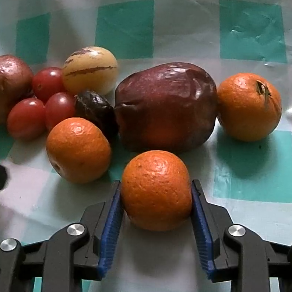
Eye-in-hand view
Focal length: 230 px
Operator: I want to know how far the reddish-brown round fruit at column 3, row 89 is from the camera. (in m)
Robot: 0.155
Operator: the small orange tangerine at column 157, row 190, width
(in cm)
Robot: 3.3
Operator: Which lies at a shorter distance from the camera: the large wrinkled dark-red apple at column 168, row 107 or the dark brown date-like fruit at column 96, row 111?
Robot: large wrinkled dark-red apple
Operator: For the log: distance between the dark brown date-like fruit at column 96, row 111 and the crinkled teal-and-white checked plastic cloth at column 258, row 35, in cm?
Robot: 14.1
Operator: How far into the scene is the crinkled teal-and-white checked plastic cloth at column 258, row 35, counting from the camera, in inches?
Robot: 6.3
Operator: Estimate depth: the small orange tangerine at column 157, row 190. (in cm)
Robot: 9.5
